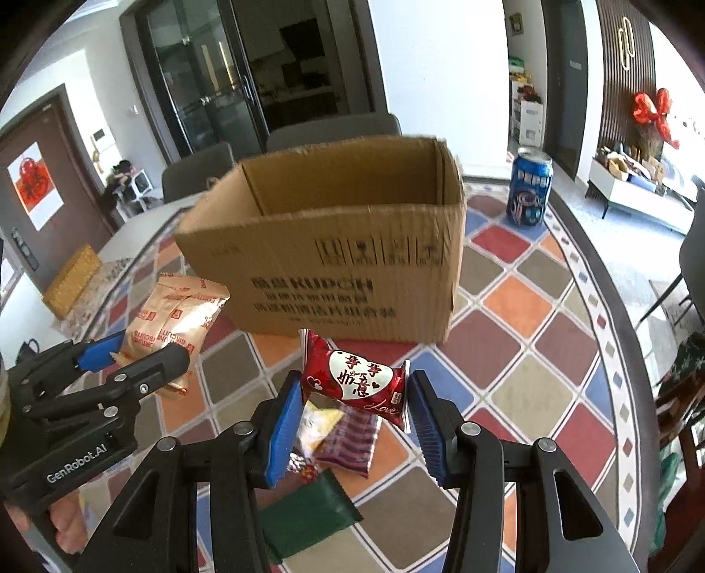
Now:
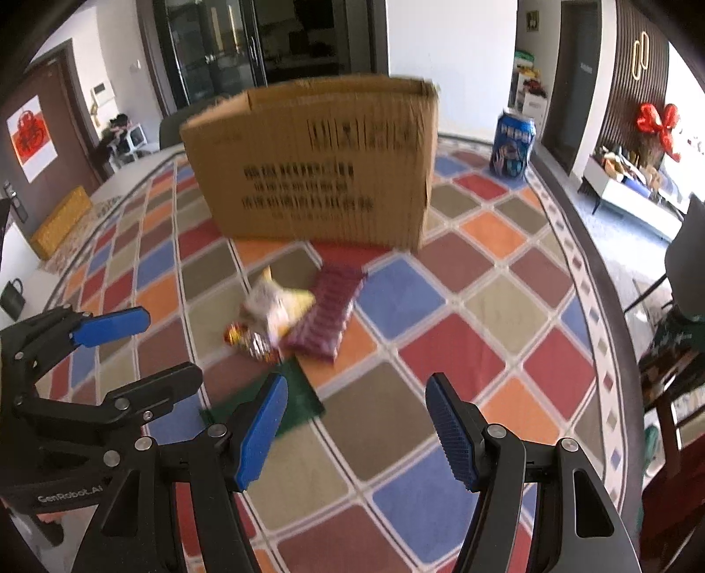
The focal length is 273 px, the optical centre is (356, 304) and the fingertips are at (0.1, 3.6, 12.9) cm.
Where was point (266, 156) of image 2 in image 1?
[274, 270]
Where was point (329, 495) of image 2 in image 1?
out of view
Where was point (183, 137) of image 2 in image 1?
[179, 243]
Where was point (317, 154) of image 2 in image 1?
[330, 269]
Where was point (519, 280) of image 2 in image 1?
[545, 358]
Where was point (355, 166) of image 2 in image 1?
[374, 281]
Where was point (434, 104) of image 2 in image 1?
[462, 212]
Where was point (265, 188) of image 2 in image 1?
[277, 297]
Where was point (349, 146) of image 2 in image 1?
[366, 262]
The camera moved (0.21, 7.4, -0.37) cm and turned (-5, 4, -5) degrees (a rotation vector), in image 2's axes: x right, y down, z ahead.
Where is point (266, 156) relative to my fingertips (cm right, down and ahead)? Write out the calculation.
Same point in image 1: (274, 270)
Lens distortion: too large to triangulate
Depth by eye ≈ 19.4 cm
Right of the camera ≈ -7.4 cm
Down from the camera ≈ -12.3 cm
Offset = (right, down, depth) − fingertips = (-7.4, -12.3, 19.4) − (0.1, 3.6, 12.9) = (-7.5, -15.9, 6.5) cm
Would closing now pinch that exact spot? no
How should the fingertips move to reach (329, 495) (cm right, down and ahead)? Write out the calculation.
Same point in image 1: out of view, so can't triangulate
Depth by eye ≈ 14.6 cm
Right of the camera ≈ -1.8 cm
Down from the camera ≈ 12.6 cm
Offset = (right, down, depth) − fingertips = (-1.8, 12.6, 14.6) − (0.1, 3.6, 12.9) = (-1.9, 9.0, 1.7) cm
Would closing now pinch that exact spot? no
